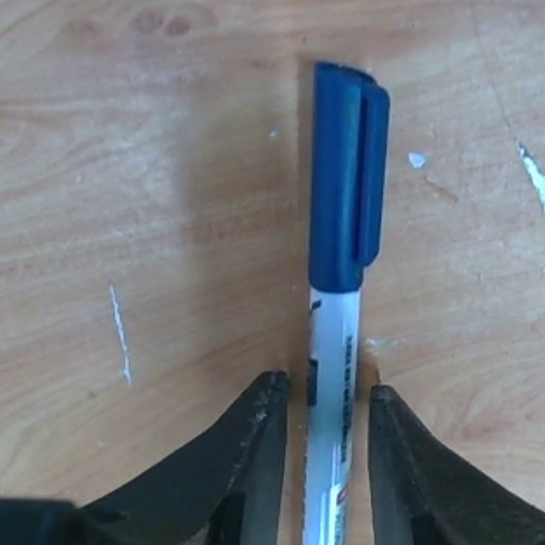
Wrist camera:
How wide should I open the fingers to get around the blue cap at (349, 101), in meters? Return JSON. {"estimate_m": 0.013}
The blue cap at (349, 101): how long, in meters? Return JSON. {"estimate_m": 0.042}
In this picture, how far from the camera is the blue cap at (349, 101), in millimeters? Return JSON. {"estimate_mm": 121}
